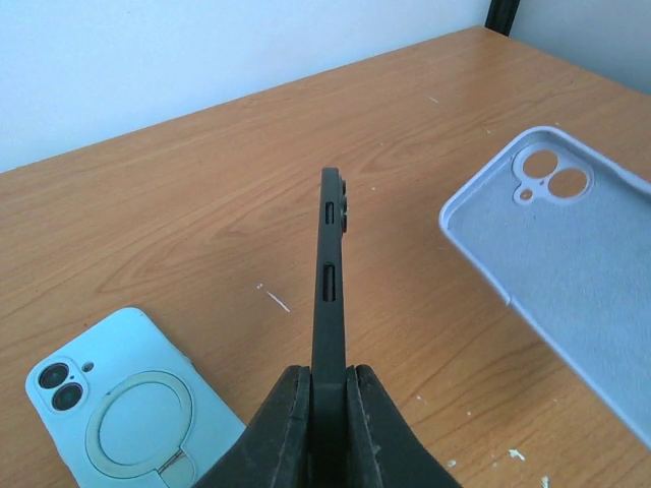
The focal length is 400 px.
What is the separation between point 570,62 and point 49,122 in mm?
611

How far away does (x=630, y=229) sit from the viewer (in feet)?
0.545

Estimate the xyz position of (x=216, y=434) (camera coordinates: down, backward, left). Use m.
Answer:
(0.101, -0.210, 0.056)

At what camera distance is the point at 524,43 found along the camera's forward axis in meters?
0.604

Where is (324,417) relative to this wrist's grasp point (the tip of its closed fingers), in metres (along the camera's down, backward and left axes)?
(0.000, 0.014, 0.001)

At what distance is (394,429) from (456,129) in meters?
0.402

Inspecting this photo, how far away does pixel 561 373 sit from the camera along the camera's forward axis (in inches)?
9.42

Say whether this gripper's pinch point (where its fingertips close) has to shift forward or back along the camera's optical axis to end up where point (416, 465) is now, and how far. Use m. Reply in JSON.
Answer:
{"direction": "back", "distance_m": 0.042}

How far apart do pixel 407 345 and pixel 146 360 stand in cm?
16.1

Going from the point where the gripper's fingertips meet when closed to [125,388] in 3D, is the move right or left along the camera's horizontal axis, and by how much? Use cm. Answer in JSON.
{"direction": "left", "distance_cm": 11.5}

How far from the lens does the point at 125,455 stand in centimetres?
20.4

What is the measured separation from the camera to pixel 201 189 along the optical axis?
1.178 ft

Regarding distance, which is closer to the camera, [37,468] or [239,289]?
[37,468]

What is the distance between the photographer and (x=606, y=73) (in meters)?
0.521

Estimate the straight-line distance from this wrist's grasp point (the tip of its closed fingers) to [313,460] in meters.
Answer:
0.018

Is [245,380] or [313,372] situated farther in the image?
[245,380]

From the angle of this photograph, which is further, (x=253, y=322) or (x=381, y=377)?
(x=253, y=322)

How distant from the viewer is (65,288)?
11.43 inches

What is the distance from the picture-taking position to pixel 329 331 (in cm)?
9.4

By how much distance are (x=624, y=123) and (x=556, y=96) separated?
7.6 cm

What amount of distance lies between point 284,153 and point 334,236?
284 mm

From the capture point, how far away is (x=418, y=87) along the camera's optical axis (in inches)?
18.65

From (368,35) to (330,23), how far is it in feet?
0.215

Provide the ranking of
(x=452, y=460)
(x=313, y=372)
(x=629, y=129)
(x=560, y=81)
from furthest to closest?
1. (x=560, y=81)
2. (x=629, y=129)
3. (x=452, y=460)
4. (x=313, y=372)

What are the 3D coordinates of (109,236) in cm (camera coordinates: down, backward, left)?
(-0.7, -32.4, 17.4)

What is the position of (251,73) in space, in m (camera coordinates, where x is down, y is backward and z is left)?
(-0.201, -0.463, 0.082)

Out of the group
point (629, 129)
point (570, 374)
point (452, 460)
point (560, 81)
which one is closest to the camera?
point (452, 460)
